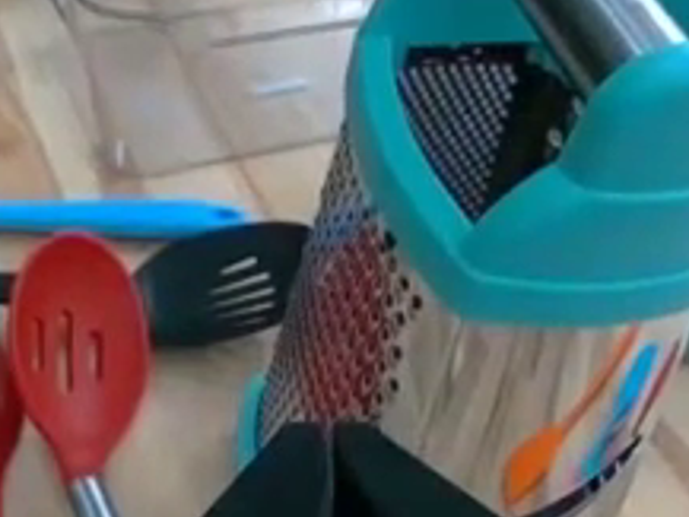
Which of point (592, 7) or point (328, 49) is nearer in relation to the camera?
point (592, 7)

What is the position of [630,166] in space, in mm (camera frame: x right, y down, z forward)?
(58, -19, 220)

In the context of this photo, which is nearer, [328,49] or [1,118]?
[1,118]

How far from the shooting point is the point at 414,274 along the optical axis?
0.266 meters

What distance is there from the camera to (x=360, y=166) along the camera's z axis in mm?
279

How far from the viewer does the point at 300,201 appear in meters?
0.556

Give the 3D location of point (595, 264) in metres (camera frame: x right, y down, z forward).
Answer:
(0.055, 0.002, 0.235)

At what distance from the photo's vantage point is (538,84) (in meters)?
0.320

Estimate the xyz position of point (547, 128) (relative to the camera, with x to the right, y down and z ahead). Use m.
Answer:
(0.060, -0.039, 0.321)

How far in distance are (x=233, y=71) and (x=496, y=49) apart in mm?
337

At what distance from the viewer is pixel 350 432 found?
10.3 centimetres

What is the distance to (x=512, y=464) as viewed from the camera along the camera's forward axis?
28.1cm

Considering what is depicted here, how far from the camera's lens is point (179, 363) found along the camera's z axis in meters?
0.464

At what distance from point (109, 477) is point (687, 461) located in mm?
252

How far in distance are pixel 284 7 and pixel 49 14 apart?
0.497ft

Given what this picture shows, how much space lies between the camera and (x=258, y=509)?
82mm

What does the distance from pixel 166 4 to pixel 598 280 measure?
486 mm

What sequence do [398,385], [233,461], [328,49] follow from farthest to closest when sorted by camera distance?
[328,49] → [233,461] → [398,385]

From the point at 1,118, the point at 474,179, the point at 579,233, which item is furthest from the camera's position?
the point at 1,118

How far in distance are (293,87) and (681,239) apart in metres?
0.412

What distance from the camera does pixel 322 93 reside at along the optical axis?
625 mm

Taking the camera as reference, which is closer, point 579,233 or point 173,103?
point 579,233

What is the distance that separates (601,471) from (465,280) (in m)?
0.086
